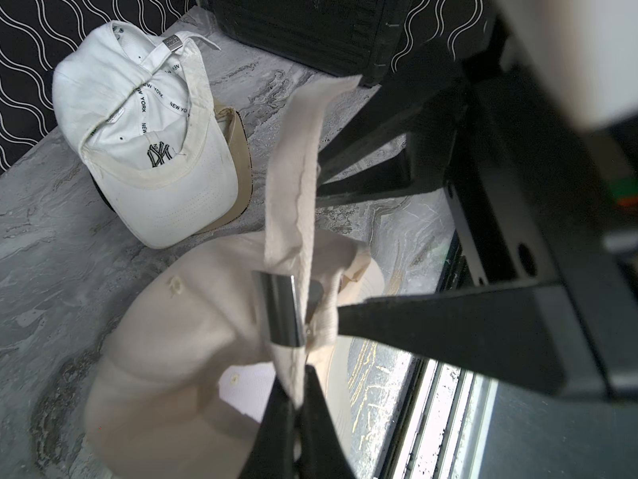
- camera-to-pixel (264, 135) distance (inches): 18.5
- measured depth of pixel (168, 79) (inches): 12.1
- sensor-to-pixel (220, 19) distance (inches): 20.5
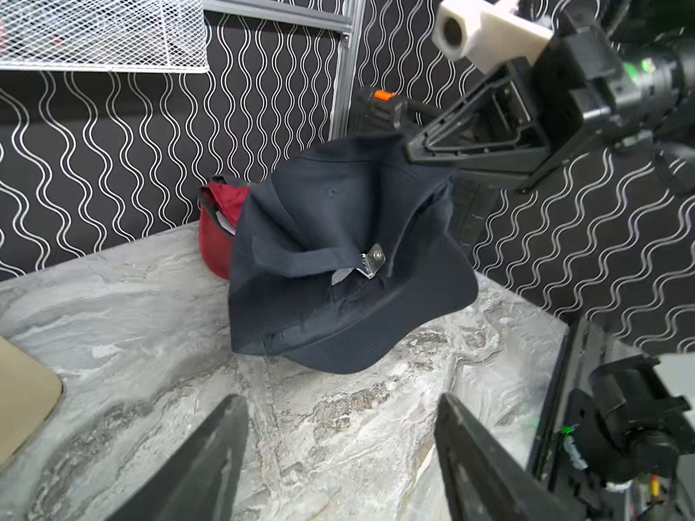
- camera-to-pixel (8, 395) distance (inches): 13.3
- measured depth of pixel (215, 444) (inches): 3.0
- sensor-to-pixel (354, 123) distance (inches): 26.8
